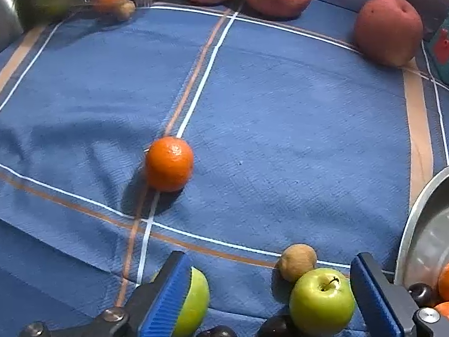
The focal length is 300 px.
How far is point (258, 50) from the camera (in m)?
0.264
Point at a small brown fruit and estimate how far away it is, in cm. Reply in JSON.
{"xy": [299, 258], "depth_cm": 17.8}
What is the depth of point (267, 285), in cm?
18.5
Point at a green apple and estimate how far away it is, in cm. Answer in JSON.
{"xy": [323, 304], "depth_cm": 14.8}
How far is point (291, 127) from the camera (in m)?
0.235
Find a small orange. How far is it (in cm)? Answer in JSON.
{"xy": [170, 156], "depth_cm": 17.7}
